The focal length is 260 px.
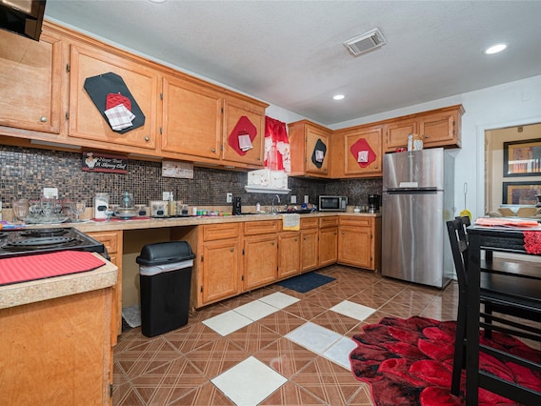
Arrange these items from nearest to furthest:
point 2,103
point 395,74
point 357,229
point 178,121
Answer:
point 2,103
point 178,121
point 395,74
point 357,229

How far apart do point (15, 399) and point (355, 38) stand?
299 cm

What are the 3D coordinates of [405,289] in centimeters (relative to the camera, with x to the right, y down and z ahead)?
(170, 108, 323)

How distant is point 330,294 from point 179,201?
201 cm

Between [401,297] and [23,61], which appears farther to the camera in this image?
[401,297]

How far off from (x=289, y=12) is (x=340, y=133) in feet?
8.78

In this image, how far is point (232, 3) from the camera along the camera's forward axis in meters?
1.99

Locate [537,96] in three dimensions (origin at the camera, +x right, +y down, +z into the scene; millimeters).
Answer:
(3194, -1270, 3060)

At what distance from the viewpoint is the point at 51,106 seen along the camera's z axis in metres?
1.89

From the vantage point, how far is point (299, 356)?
5.89ft

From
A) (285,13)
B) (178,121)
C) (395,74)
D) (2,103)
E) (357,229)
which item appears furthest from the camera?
(357,229)

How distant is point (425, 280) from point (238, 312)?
2435 mm

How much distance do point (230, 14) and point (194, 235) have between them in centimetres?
192

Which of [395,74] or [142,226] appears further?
[395,74]

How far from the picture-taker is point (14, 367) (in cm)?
57

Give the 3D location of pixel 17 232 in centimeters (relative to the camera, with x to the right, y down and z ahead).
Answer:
(-133, 15, 137)

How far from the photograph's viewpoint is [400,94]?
11.9 feet

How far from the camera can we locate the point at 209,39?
7.99 ft

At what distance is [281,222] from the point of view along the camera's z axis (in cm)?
327

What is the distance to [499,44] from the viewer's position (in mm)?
2451

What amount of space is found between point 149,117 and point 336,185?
3.51 metres

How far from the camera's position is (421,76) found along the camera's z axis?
3.10 meters
